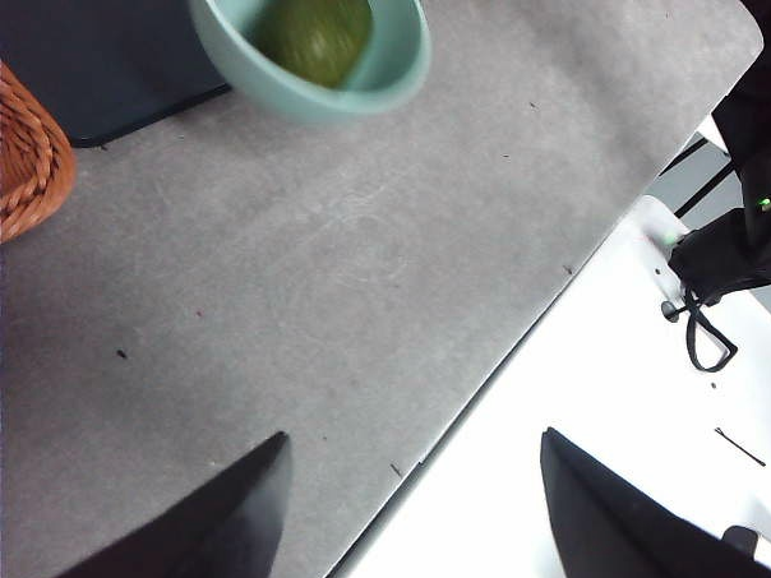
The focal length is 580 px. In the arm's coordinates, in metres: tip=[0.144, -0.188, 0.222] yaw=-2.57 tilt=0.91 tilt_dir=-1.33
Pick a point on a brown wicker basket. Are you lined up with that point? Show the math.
Brown wicker basket: pixel (38, 166)
Going straight down, the gripper lands at: (259, 544)
Offset right in the image ~ -0.123 m
Offset up in the image ~ 0.138 m
Image right, in the arm's axes = (cos(yaw), sin(yaw)) = (cos(-2.57), sin(-2.57)) = (-0.841, -0.541)
Image up, in the arm's axes = (-sin(yaw), cos(yaw)) = (0.541, -0.841)
Move = offset right * image right + offset up * image up = -0.123 * (-0.841, -0.541) + 0.138 * (0.541, -0.841) = (0.178, -0.050) m
New position = tip + move = (0.144, -0.188) + (0.178, -0.050) = (0.322, -0.238) m
Distance to move = sqrt(0.178**2 + (-0.050)**2) = 0.185 m
Lined up (within 0.02 m)? 0.185 >= 0.02, so no
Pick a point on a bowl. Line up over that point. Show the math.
Bowl: pixel (389, 70)
Going straight down, the gripper lands at: (259, 544)
Offset right in the image ~ 0.033 m
Offset up in the image ~ 0.265 m
Image right, in the arm's axes = (cos(yaw), sin(yaw)) = (cos(-2.57), sin(-2.57)) = (-0.841, -0.541)
Image up, in the arm's axes = (-sin(yaw), cos(yaw)) = (0.541, -0.841)
Move = offset right * image right + offset up * image up = 0.033 * (-0.841, -0.541) + 0.265 * (0.541, -0.841) = (0.116, -0.241) m
New position = tip + move = (0.144, -0.188) + (0.116, -0.241) = (0.260, -0.429) m
Distance to move = sqrt(0.116**2 + (-0.241)**2) = 0.267 m
Lined up to begin with (within 0.02 m)? 0.267 >= 0.02, so no
